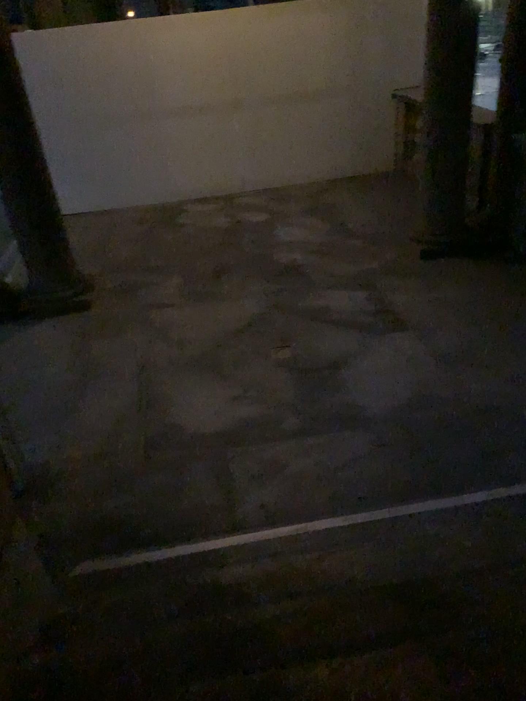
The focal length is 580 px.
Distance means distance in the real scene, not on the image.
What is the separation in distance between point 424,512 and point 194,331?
2525 millimetres

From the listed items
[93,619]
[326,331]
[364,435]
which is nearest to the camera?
[93,619]

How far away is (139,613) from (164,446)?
1.38 meters

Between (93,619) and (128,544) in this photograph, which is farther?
(128,544)

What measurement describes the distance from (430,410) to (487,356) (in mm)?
751

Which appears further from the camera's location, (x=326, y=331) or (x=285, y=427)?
(x=326, y=331)

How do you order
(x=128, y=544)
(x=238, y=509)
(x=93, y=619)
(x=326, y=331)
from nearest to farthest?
(x=93, y=619), (x=128, y=544), (x=238, y=509), (x=326, y=331)

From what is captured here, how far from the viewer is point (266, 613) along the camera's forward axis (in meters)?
1.89

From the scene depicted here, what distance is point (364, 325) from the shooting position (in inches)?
173

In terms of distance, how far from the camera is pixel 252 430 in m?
3.47

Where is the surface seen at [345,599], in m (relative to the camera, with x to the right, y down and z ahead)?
(0.28, 0.87, 1.96)

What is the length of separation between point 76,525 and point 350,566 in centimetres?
147

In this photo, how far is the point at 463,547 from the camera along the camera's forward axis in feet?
7.21

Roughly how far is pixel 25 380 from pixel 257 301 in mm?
1937

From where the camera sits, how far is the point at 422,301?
15.2 feet

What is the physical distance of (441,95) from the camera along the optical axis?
188 inches

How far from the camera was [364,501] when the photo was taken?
9.32ft

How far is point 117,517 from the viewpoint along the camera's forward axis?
9.69 feet

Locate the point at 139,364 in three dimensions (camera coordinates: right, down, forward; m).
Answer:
(-0.89, 0.16, 4.23)

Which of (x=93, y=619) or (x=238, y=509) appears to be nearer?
(x=93, y=619)

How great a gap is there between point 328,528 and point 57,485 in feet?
5.10

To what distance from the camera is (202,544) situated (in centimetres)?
247

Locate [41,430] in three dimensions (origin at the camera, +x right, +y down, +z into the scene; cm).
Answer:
(-138, 54, 362)
